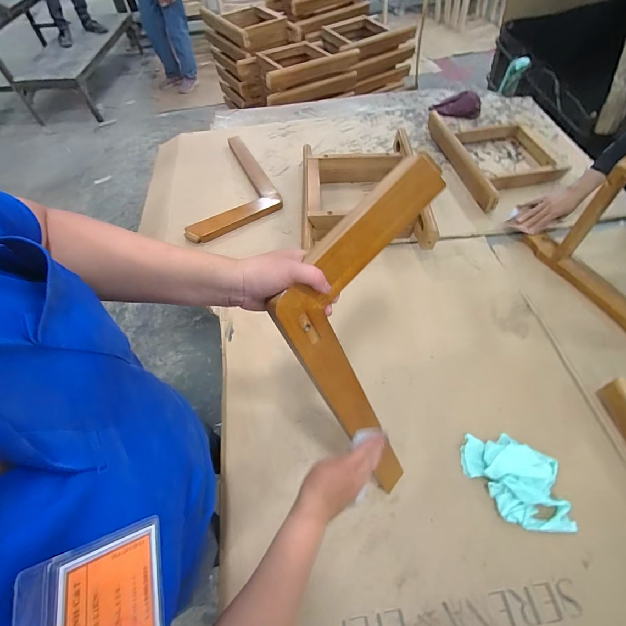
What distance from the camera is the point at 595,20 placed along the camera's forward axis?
1.70 meters

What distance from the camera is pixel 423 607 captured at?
514 mm

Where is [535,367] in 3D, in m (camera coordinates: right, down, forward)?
(0.476, 0.116, 0.708)

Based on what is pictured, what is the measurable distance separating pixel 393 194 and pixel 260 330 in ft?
1.58

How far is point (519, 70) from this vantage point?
175.3cm

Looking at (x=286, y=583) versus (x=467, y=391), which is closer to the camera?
(x=286, y=583)

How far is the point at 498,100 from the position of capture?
130.2 cm

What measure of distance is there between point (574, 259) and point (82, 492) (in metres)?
1.04

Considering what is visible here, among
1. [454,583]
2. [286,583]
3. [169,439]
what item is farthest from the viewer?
[454,583]

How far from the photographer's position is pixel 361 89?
5.544 ft

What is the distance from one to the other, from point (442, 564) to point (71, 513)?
0.58 m

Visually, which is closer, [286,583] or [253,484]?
[286,583]

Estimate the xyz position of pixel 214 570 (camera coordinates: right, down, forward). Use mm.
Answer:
(-159, 418, 535)

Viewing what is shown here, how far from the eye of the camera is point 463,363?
72.2cm

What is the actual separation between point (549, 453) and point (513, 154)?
0.98 meters

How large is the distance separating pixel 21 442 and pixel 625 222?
133.8 cm

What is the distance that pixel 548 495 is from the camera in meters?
0.56

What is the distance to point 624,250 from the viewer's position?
2.895 ft

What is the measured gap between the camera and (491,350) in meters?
0.74

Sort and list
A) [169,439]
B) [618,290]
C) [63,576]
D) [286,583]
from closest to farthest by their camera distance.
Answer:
[63,576], [169,439], [286,583], [618,290]

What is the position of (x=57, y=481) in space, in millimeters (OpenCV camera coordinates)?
(-147, 97, 190)

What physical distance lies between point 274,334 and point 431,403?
0.37m

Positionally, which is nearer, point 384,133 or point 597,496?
point 597,496
